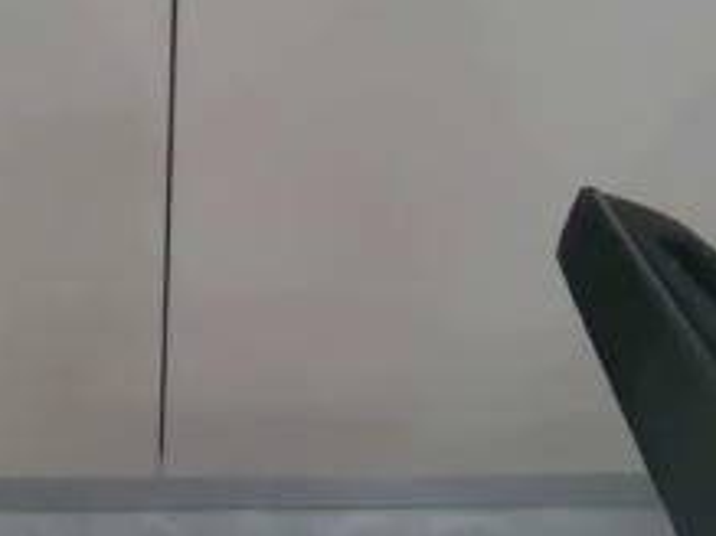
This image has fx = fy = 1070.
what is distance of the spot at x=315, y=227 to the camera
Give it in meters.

Approximately 0.617 m

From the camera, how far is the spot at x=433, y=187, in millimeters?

Approximately 612 mm

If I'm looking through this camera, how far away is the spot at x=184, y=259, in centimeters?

Approximately 61.4 cm

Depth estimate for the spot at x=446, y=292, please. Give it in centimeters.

Approximately 67.3 cm

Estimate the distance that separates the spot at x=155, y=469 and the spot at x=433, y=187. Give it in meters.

Approximately 0.296 m

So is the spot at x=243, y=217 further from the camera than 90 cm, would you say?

No

